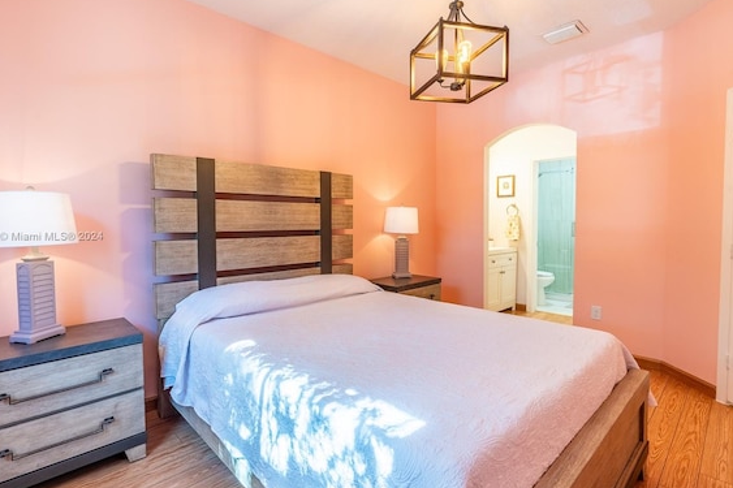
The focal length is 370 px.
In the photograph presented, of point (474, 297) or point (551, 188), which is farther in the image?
point (551, 188)

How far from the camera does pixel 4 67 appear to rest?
178cm

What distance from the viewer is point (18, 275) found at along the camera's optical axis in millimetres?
1679

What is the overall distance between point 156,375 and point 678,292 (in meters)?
3.74

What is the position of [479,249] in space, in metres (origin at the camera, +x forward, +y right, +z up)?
(4.09, 1.22, -0.05)

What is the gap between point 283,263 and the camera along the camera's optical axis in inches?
110

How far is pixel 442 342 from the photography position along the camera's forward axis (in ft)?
5.50

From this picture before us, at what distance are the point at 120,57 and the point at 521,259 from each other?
183 inches

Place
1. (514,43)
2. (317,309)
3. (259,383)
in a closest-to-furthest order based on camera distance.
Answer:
1. (259,383)
2. (317,309)
3. (514,43)

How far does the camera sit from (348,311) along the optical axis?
2.22 meters

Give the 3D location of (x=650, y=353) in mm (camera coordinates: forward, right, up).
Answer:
(3129, 2287, -880)

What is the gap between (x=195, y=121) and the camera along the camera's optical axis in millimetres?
2442

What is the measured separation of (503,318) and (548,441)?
1.01 metres

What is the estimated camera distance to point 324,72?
319 cm

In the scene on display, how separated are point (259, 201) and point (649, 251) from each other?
310 centimetres

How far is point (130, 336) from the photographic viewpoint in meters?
1.81

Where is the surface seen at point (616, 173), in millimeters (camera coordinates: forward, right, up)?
(3224, 2101, 596)

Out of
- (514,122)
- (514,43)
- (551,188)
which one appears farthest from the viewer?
(551,188)

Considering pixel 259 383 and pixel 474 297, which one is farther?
pixel 474 297

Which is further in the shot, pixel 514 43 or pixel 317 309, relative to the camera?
pixel 514 43

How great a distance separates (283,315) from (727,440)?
98.4 inches

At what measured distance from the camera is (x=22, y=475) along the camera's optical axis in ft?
5.07

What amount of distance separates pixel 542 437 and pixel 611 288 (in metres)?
2.73
